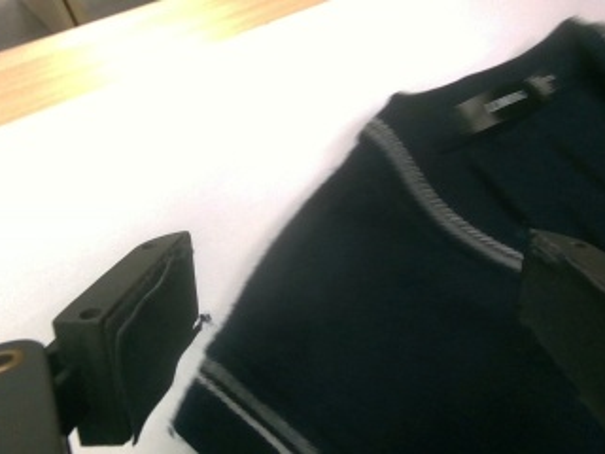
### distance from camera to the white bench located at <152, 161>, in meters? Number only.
0.185

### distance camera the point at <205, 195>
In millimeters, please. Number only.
174

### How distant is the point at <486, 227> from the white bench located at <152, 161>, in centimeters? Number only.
14.7

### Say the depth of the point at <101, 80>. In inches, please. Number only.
9.8

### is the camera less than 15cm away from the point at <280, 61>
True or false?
false

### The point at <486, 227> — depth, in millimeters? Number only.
164

